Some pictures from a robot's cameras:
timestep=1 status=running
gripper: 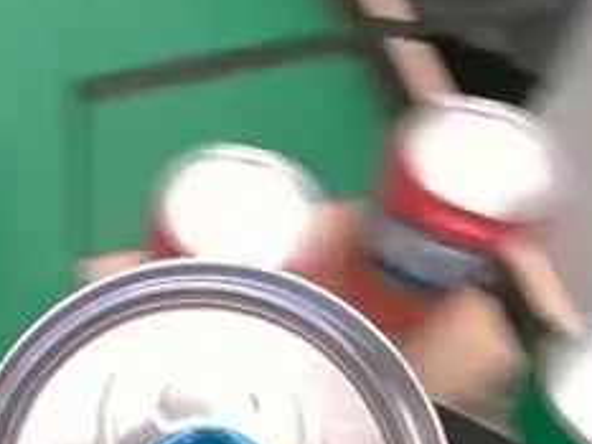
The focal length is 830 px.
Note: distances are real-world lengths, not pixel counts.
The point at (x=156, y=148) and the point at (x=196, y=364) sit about 43.7 centimeters from each other.
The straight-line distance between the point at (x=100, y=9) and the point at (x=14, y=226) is 18.1 centimeters.
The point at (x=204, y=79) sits 54.7 centimeters from the camera.
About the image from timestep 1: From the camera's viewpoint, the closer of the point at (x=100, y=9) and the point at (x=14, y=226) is the point at (x=14, y=226).
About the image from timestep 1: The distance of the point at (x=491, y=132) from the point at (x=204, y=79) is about 25.0 centimeters.
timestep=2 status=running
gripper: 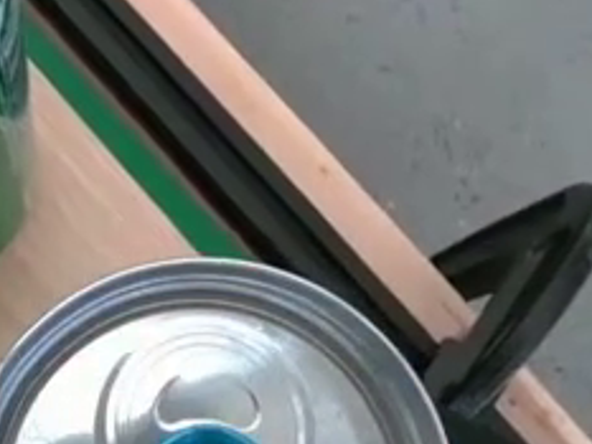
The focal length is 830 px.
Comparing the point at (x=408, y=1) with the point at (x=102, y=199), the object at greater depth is the point at (x=408, y=1).
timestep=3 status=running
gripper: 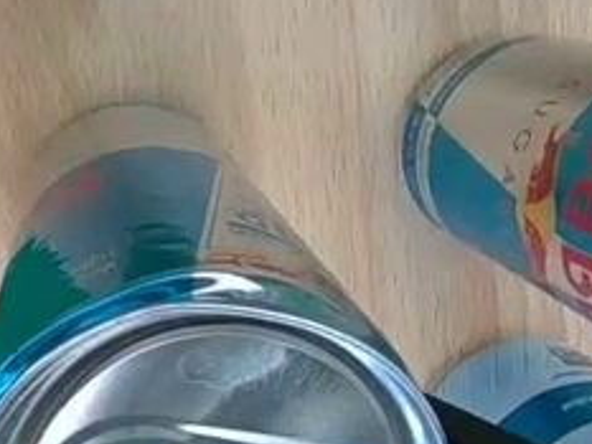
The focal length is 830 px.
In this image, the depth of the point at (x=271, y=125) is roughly 21.5 centimeters.
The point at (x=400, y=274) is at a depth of 23.8 centimeters.
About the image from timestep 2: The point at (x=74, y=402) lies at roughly 7.8 centimeters from the camera.
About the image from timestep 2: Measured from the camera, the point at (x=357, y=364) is 8.3 centimeters away.
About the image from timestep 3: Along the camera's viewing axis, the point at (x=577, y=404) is 22.3 centimeters out.
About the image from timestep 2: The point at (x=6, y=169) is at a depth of 16.2 centimeters.
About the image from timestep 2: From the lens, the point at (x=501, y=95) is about 129.1 centimeters away.
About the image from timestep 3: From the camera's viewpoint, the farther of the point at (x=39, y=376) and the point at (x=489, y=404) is the point at (x=489, y=404).
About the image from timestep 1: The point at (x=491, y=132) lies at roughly 34.4 centimeters from the camera.
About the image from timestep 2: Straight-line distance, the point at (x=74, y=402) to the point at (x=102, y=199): 15.5 centimeters.
